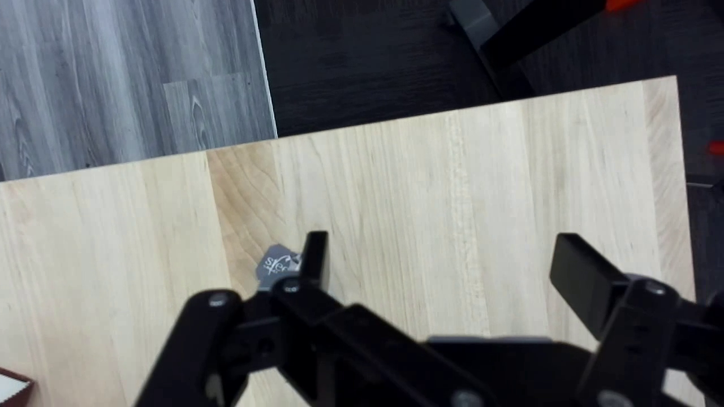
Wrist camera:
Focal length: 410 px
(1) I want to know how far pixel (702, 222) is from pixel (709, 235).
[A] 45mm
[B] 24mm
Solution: A
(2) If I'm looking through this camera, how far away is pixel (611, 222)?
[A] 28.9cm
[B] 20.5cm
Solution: A
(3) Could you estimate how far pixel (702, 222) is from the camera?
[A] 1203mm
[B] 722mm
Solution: A
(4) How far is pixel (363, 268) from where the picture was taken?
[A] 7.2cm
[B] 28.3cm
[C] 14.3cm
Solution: B
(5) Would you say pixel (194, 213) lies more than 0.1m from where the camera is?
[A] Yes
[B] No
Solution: A
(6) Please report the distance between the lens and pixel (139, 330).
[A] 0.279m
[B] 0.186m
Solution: A
